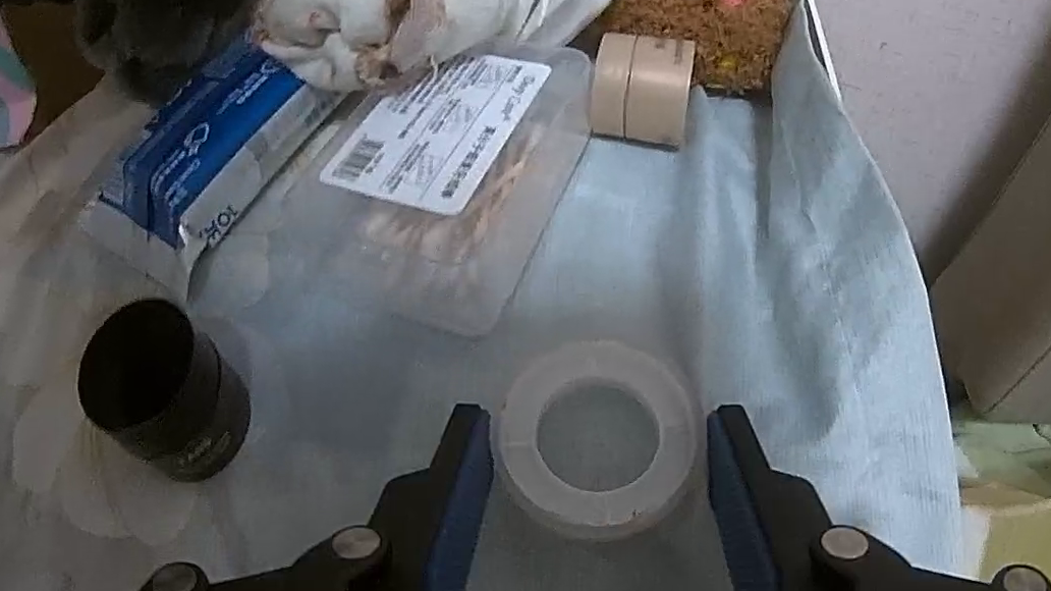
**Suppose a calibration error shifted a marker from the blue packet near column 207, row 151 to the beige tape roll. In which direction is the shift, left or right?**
Right.

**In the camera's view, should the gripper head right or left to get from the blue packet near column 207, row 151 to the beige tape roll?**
Right.

